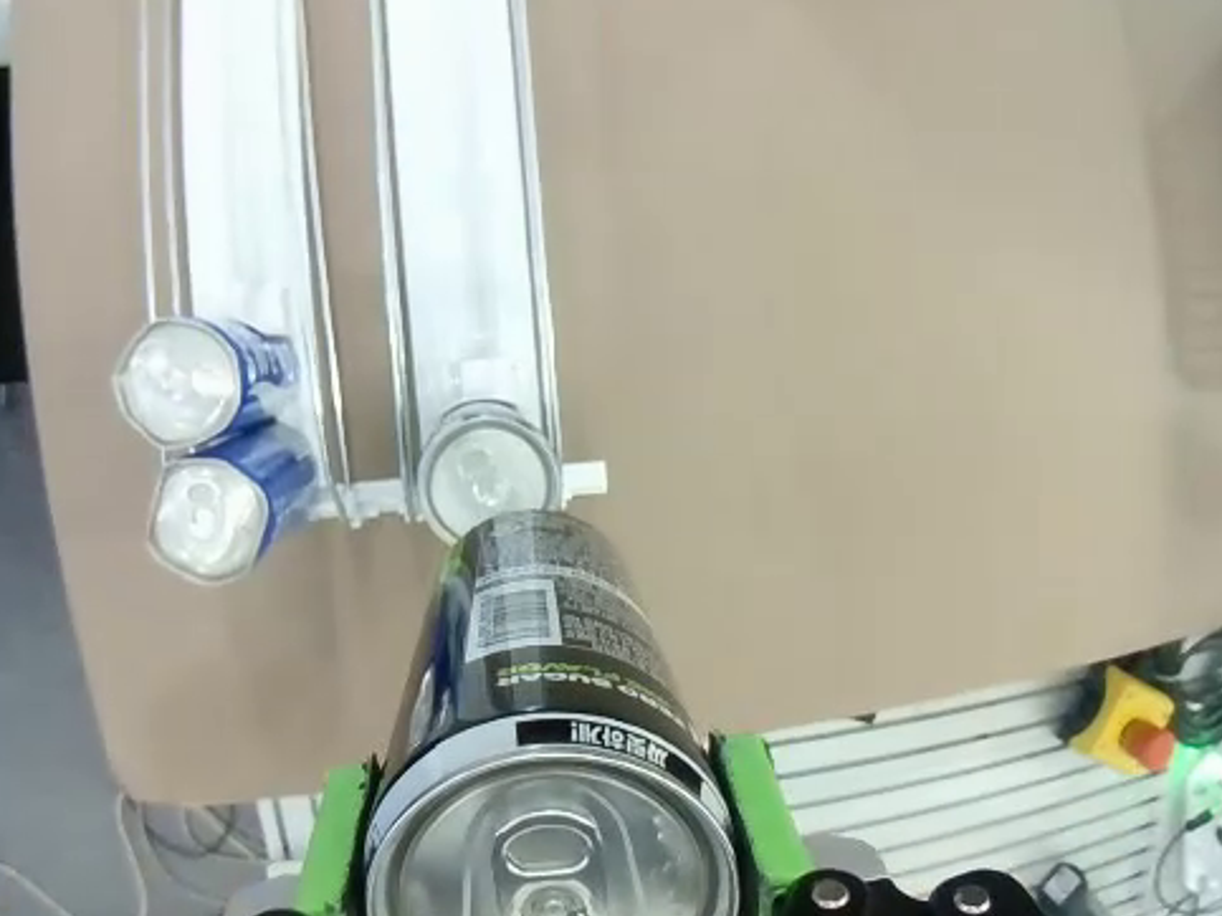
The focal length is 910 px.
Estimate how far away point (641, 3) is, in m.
0.444
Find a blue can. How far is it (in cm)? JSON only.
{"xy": [226, 497], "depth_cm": 34.5}
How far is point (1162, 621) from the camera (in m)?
0.547
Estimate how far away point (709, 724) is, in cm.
53.0
